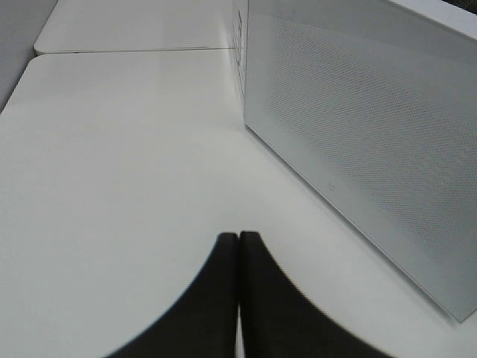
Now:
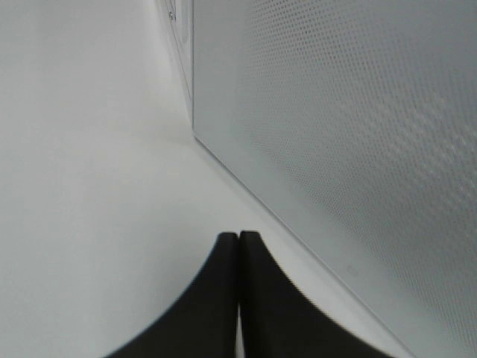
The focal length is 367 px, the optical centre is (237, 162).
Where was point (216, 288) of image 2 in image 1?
on the gripper
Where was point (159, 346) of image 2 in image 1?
on the gripper
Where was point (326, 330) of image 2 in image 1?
on the gripper
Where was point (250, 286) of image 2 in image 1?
on the gripper
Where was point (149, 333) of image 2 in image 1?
on the gripper
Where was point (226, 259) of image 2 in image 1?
on the gripper
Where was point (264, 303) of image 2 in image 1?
on the gripper
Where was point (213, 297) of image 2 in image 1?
on the gripper
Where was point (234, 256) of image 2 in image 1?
on the gripper
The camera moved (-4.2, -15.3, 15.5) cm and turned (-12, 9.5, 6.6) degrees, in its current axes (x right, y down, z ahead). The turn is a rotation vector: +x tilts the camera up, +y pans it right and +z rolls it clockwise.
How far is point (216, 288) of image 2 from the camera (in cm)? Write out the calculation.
In image 1: it moves with the camera, so can't triangulate
Depth: about 8.3 cm
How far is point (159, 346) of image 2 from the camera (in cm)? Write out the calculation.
In image 1: it moves with the camera, so can't triangulate
Depth: about 6.1 cm
